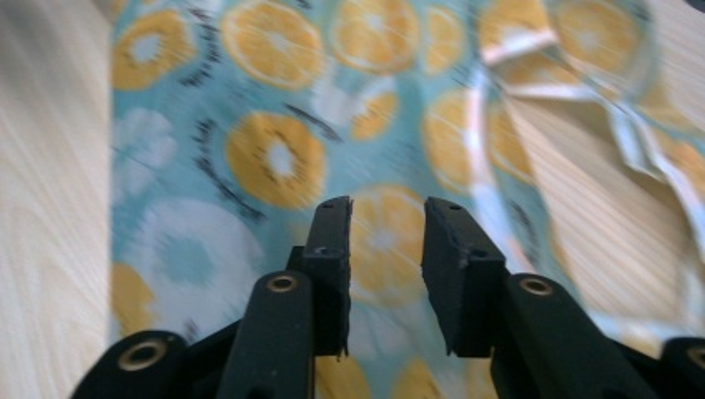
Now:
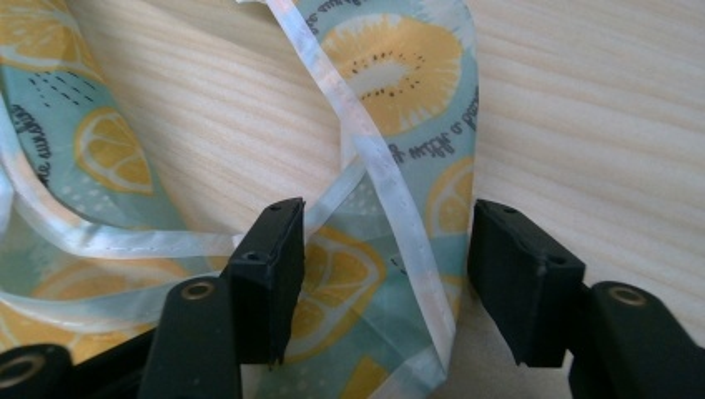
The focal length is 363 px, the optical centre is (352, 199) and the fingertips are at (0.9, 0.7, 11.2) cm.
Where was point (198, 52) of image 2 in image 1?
[567, 176]
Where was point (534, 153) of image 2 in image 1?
out of view
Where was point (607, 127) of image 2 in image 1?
out of view
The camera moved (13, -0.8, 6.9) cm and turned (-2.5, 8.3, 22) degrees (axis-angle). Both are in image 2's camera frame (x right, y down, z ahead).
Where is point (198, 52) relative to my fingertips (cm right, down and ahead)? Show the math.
Same point in image 1: (567, 176)
Lens distortion: small
With the camera's turn undone = (567, 176) rotated by (2.5, -8.3, -22) degrees = (479, 98)
Parallax in x = 479 - 198 = 281 px
Pixels from centre = 479 - 352 = 127 px
Depth = (focal length * move right - pixels from centre * move ahead) / parallax = (363 * 13 - 127 * 6.9) / 281 = (4719 - 876.3) / 281 = 3842.7 / 281 = 13.7 cm
Right of the camera = (x - centre x) * depth / focal length = (198 - 352) * 13.7 / 363 = -5.8 cm
Down from the camera = (y - centre y) * depth / focal length = (52 - 199) * 13.7 / 363 = -5.5 cm
From the fingertips = (right, down, depth) - fingertips = (-5.8, -5.5, 13.7) - (0.9, 0.7, 11.2) = (-6.7, -6.2, 2.5) cm
Would the fingertips close on that exact spot? no
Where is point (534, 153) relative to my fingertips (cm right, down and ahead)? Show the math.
Same point in image 1: out of view, so can't triangulate
Depth by eye ≈ 12.1 cm
Right of the camera = (x - centre x) * depth / focal length = (534 - 352) * 12.1 / 363 = 6.1 cm
Down from the camera = (y - centre y) * depth / focal length = (153 - 199) * 12.1 / 363 = -1.5 cm
From the fingertips = (right, down, depth) - fingertips = (6.1, -1.5, 12.1) - (0.9, 0.7, 11.2) = (5.2, -2.2, 0.9) cm
Would the fingertips close on that exact spot? no
